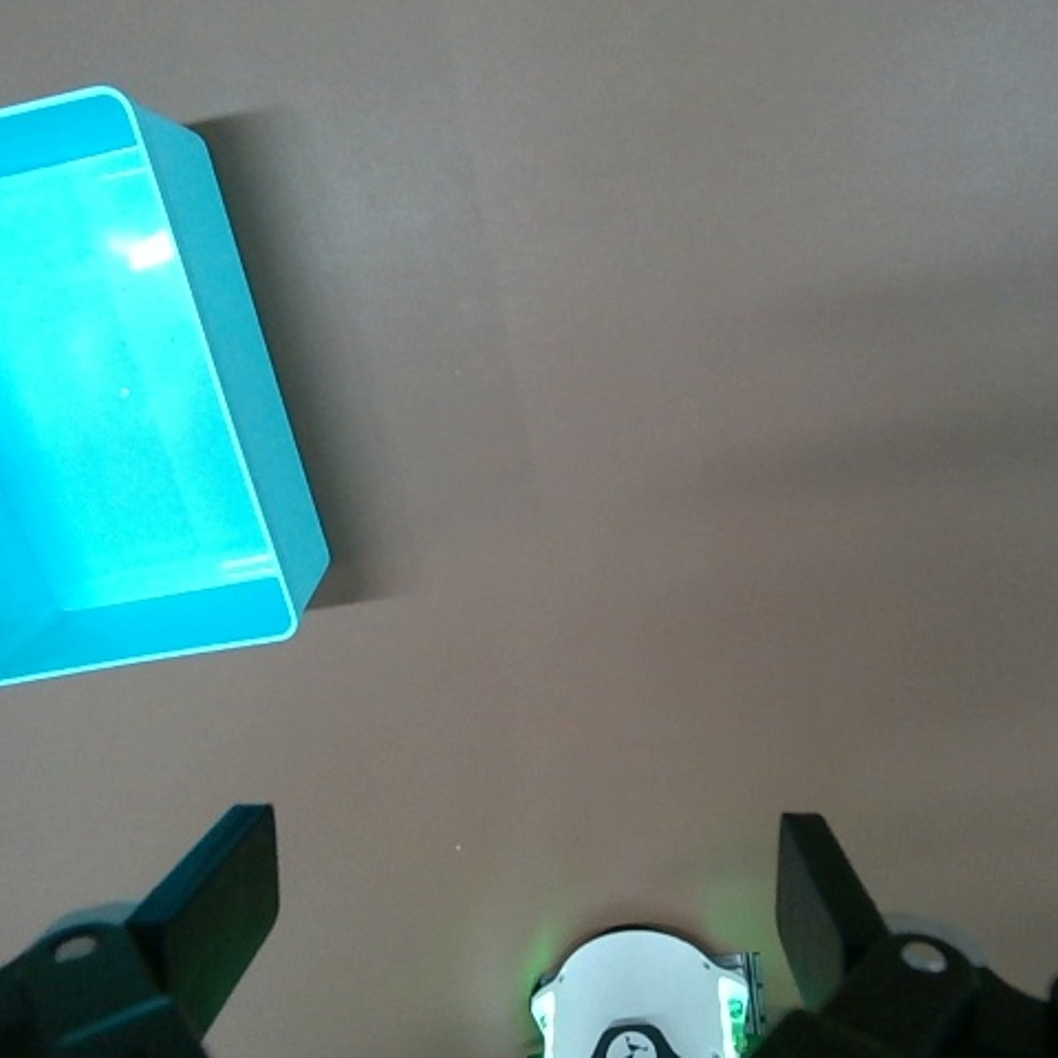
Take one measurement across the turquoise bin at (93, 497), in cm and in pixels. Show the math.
Actual size ≈ 32.8 cm
Opposite edges: (1, 111), (131, 662)
Apparent size = √((131 − 1)² + (662 − 111)²) = 566 px
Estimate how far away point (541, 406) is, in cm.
58.6
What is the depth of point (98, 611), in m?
0.639
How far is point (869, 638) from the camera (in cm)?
63.2
